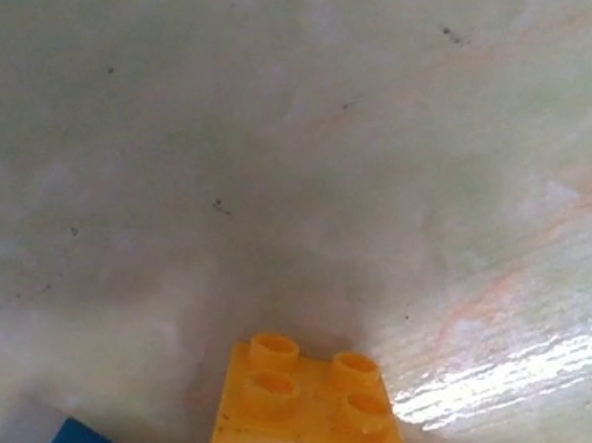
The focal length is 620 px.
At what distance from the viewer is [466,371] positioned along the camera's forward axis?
128 mm

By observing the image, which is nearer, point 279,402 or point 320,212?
point 279,402

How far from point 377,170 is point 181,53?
0.137ft

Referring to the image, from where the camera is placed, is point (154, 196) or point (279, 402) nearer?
point (279, 402)

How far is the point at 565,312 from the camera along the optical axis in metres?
0.125

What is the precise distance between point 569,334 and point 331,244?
0.053 m

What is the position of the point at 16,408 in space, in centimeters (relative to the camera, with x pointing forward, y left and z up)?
(12.8, 5.9, -4.0)

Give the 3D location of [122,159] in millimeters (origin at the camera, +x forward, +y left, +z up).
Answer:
(117, 33, 12)

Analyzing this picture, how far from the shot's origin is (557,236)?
122 mm

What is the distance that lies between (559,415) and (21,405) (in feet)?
0.375

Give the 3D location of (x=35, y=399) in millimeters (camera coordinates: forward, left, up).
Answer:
(128, 55, -37)

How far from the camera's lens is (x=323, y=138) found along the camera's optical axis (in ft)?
0.384

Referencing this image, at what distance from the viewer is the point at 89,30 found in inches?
4.42

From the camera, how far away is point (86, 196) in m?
0.119

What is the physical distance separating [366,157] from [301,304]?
0.032m

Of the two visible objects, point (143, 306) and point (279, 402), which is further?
point (143, 306)

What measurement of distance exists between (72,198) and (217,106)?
1.30 inches

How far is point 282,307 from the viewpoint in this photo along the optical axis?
12.4cm

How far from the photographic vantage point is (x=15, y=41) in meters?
0.112

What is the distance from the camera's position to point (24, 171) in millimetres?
118
